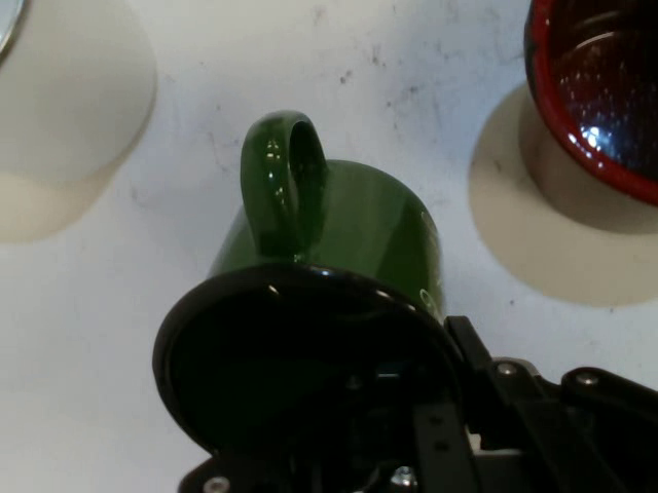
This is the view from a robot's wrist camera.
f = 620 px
Operator: So how far is the spot at pixel x=48, y=453 from the spot at pixel x=384, y=91? Report lengths in cm. Use a full sentence.
Robot: As the crow flies, the spot at pixel x=48, y=453 to the spot at pixel x=384, y=91 is 22cm.
Operator: Checking: how far is the spot at pixel x=66, y=380 from the spot at pixel x=481, y=214? Report lengths in cm. Use a full sentence.
Robot: The actual distance between the spot at pixel x=66, y=380 and the spot at pixel x=481, y=214 is close to 20cm.
Operator: Tell me the distance from the viewpoint to the spot at pixel x=14, y=349. Report lengths in cm. Use a full sentence.
Robot: From the look of it, the spot at pixel x=14, y=349 is 29cm from the camera.
Operator: Say the depth of the spot at pixel x=48, y=453. Report lengths in cm. Use a full sentence.
Robot: In this image, the depth of the spot at pixel x=48, y=453 is roughly 28cm.
Operator: Would you say the spot at pixel x=481, y=214 sits under 50cm away from the camera? (yes/no)
Robot: Yes.
Operator: If I'm looking through this camera, how far away is the spot at pixel x=492, y=366? Report lengths in cm. Use a full sentence.
Robot: From the lens, the spot at pixel x=492, y=366 is about 14cm away.
Operator: I'm wondering how far the spot at pixel x=492, y=366 is from the spot at pixel x=14, y=349. Report lengths in cm. Use a full sentence.
Robot: The spot at pixel x=492, y=366 lies at a distance from the spot at pixel x=14, y=349 of about 24cm.
Operator: Give me the range from the camera to the spot at pixel x=84, y=435. Report lengths in cm. Use a full sentence.
Robot: The camera is separated from the spot at pixel x=84, y=435 by 28cm.
